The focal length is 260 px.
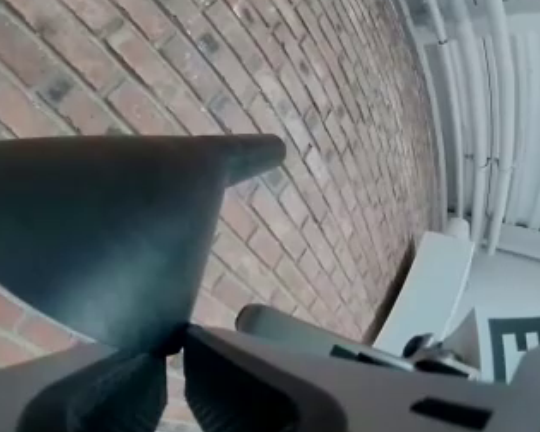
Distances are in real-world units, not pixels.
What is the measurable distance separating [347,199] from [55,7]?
0.781 metres

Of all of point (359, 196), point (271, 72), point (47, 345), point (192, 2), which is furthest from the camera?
point (359, 196)

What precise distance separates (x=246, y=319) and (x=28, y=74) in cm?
35.1

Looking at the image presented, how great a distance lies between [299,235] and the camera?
0.635 metres

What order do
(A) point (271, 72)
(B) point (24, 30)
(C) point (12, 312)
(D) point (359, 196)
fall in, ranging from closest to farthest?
(B) point (24, 30) < (C) point (12, 312) < (A) point (271, 72) < (D) point (359, 196)

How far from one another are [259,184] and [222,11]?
1.057ft

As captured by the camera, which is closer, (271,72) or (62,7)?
(62,7)

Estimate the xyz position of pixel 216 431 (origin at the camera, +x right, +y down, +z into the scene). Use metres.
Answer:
(-0.014, 0.086, 0.087)

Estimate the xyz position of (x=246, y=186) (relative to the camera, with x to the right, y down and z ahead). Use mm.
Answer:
(-42, -55, 480)

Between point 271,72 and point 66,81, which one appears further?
point 271,72

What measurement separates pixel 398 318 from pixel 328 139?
98.7 cm

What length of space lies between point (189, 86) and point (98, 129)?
0.519ft

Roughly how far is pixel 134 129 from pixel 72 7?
191 millimetres

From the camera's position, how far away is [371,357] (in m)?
0.121

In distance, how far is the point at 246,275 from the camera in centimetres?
52.9

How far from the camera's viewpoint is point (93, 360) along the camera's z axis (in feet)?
0.199

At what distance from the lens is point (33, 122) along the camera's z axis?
0.206 meters

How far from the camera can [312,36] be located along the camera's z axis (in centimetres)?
56.0

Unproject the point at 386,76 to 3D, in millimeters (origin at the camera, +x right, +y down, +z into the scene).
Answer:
(445, -481, 898)

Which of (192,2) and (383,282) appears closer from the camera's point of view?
(192,2)

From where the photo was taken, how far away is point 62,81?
222mm

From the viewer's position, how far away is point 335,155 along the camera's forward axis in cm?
69.0

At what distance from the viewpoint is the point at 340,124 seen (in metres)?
0.688
